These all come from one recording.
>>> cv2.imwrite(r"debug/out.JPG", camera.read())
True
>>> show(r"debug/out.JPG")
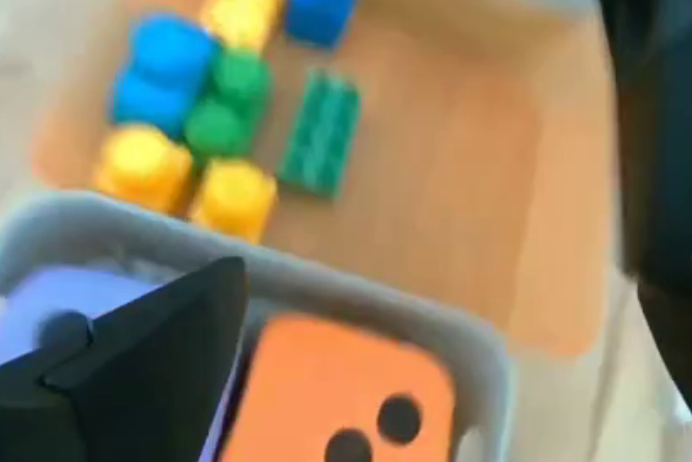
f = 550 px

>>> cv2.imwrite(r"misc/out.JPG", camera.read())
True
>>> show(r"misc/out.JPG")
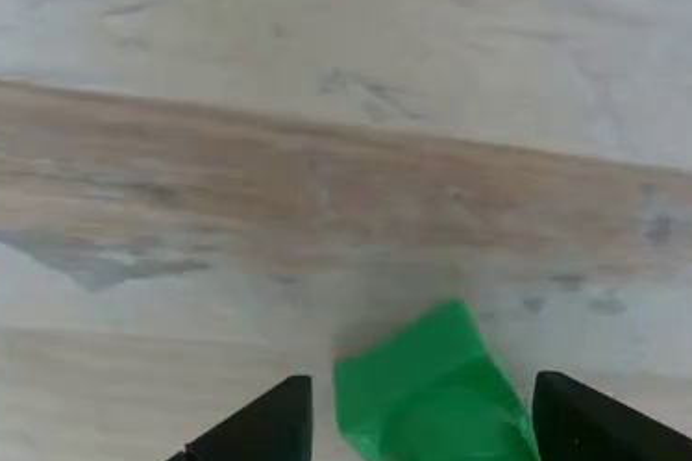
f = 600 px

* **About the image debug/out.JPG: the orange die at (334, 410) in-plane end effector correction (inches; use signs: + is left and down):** (1.1, 3.1)
